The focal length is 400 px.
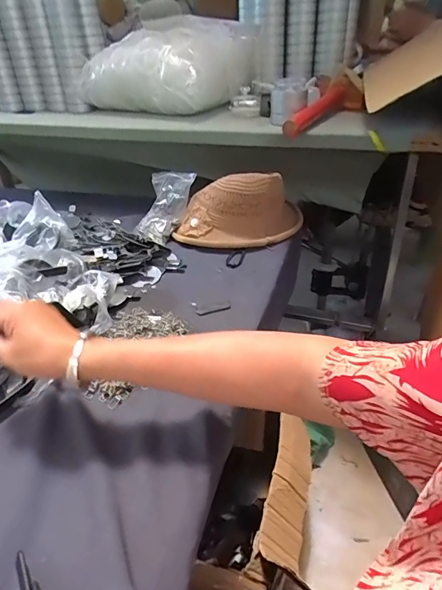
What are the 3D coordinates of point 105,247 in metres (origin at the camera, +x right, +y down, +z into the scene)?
(-0.206, -0.085, 0.706)

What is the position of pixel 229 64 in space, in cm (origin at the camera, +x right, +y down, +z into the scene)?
(1.7, -46.4, 80.1)

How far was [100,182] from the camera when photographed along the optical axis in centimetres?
112.4

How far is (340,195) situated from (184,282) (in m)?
0.43

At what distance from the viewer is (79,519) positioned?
353 millimetres

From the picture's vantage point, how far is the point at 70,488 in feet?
1.24

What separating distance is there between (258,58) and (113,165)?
42.5cm

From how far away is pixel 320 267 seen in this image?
116.1 cm

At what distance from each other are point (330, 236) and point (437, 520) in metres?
1.47

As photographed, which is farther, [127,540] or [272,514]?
[272,514]

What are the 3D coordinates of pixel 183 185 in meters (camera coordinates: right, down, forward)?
(-0.073, -0.213, 0.778)

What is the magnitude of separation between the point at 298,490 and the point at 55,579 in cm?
44.8

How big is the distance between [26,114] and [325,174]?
727 mm

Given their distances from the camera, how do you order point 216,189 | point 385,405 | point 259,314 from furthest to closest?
point 216,189
point 259,314
point 385,405

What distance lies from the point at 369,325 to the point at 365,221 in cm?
55.9

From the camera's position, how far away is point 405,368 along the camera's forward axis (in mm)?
258

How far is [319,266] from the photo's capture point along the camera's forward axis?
116.1 cm

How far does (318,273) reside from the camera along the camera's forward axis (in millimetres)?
1179

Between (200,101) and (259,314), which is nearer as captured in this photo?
(259,314)

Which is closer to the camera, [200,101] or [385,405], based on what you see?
[385,405]

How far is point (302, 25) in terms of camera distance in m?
0.83

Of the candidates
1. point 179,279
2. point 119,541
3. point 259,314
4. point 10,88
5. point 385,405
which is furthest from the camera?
point 10,88

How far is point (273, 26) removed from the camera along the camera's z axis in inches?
32.98
